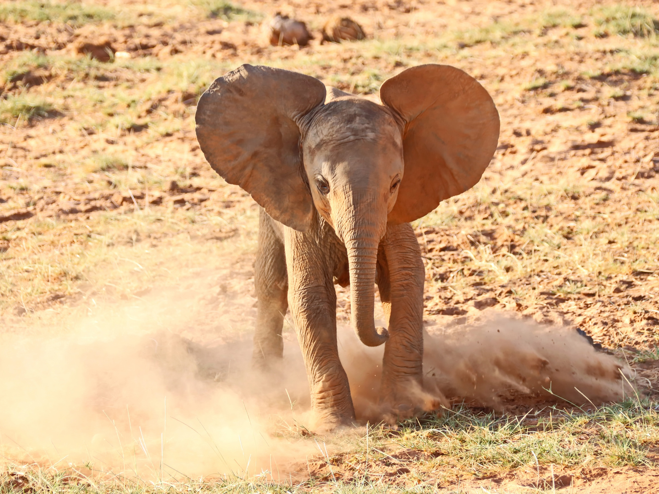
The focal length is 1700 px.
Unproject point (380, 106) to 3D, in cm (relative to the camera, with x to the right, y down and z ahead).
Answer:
(28, -77, 930)

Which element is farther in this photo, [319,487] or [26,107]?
[26,107]

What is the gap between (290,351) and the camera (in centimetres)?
1332

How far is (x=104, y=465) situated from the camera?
9.20 m

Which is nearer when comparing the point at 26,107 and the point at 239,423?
the point at 239,423

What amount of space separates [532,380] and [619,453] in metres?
2.85

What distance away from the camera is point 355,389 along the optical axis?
11.3m

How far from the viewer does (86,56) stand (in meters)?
26.6

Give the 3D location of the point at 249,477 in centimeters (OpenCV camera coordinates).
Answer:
(-40, 115, 846)

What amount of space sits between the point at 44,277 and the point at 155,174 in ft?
15.2

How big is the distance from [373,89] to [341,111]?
1355cm

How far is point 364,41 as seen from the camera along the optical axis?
26656 mm

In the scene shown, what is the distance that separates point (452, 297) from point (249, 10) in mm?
16603

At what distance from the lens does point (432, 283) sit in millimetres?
14921

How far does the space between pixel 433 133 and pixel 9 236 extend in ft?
28.7

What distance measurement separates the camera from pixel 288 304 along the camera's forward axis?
12055mm

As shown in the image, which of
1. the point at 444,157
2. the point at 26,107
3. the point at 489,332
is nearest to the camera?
the point at 444,157

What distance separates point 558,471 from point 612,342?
13.6 ft

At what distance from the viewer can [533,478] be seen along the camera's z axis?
7.92 metres

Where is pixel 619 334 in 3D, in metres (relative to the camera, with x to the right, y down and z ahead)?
(2.09, 0.63, 12.26)

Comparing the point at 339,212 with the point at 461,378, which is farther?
the point at 461,378

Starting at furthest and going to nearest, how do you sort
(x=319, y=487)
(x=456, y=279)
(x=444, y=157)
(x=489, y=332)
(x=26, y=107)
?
(x=26, y=107), (x=456, y=279), (x=489, y=332), (x=444, y=157), (x=319, y=487)

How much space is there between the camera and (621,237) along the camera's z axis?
1526cm
